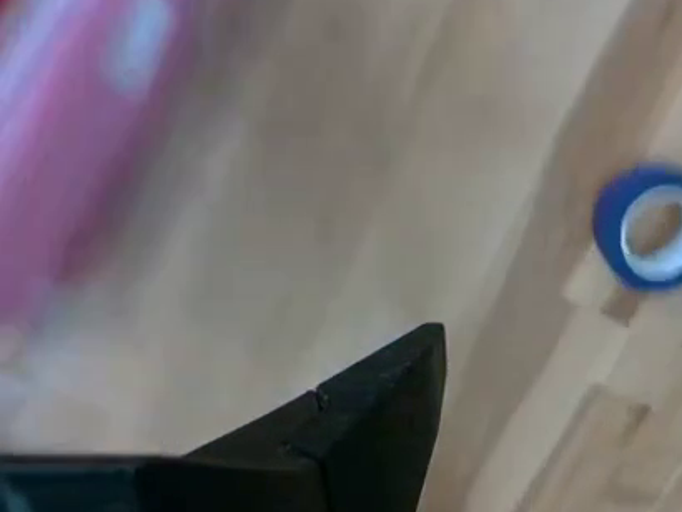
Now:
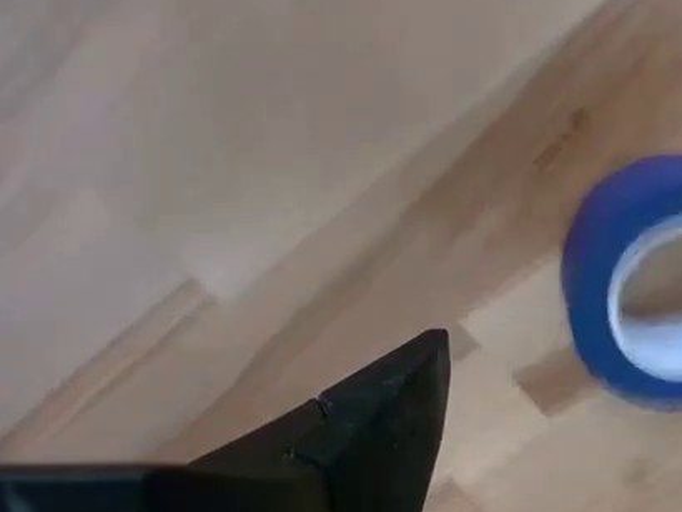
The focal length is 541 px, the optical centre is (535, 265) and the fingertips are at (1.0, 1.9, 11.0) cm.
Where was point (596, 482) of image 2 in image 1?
[667, 355]
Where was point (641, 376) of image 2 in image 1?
[657, 279]
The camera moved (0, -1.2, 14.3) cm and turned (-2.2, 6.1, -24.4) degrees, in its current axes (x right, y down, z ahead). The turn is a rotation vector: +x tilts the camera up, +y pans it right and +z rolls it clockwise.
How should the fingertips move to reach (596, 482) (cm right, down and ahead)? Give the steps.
Match in image 1: (667, 355)
Lens distortion: small
Corrected for the turn = (667, 355) rotated by (2.2, -6.1, 24.4) degrees = (565, 367)
Disparity in y = 367 − 482 = -115 px
Pixels from centre = 367 − 265 = 102 px
Depth = (focal length × move down − pixels from centre × move ahead) / disparity = (541 × (-1.2) − 102 × 14.3) / (-115) = (-649.2 − 1458.6) / (-115) = -2107.8 / (-115) = 18.3 cm
Right of the camera = (x − centre x) × depth / focal length = (596 − 535) × 18.3 / 541 = 2.1 cm
Down from the camera = (y − centre y) × depth / focal length = (482 − 265) × 18.3 / 541 = 7.3 cm
Offset = (right, down, depth) − fingertips = (2.1, 7.3, 18.3) − (1.0, 1.9, 11.0) = (1.1, 5.4, 7.3) cm
Would closing now pinch that exact spot? no
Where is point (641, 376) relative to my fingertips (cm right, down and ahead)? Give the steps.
Match in image 1: (657, 279)
Lens distortion: small
Corrected for the turn = (657, 279) rotated by (2.2, -6.1, 24.4) degrees = (587, 295)
Disparity in y = 295 − 376 = -81 px
Pixels from centre = 295 − 265 = 30 px
Depth = (focal length × move down − pixels from centre × move ahead) / disparity = (541 × (-1.2) − 30 × 14.3) / (-81) = (-649.2 − 429) / (-81) = -1078.2 / (-81) = 13.3 cm
Right of the camera = (x − centre x) × depth / focal length = (641 − 535) × 13.3 / 541 = 2.6 cm
Down from the camera = (y − centre y) × depth / focal length = (376 − 265) × 13.3 / 541 = 2.7 cm
Offset = (right, down, depth) − fingertips = (2.6, 2.7, 13.3) − (1.0, 1.9, 11.0) = (1.6, 0.8, 2.3) cm
Would closing now pinch that exact spot? no
